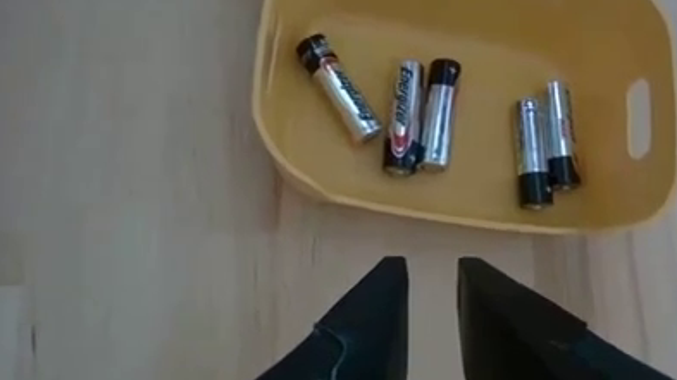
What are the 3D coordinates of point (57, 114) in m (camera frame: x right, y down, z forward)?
(-0.110, -0.030, 0.227)

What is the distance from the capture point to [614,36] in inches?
8.98

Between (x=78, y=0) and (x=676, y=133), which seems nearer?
(x=676, y=133)

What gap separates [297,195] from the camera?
23.3 cm

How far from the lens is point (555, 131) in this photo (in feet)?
0.806

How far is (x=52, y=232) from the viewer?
21.6 cm

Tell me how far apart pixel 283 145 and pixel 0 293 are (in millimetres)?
117

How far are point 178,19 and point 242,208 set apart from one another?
8.8 centimetres

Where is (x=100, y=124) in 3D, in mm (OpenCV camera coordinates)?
(-94, -26, 228)

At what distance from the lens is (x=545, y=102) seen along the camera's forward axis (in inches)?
9.96

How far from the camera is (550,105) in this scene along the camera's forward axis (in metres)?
0.250

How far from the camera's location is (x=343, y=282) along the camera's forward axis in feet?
0.748

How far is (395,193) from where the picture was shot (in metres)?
0.236

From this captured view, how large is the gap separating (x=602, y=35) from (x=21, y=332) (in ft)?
0.841

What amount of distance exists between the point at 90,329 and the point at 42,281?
2.5cm

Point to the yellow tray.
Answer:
[335,183]
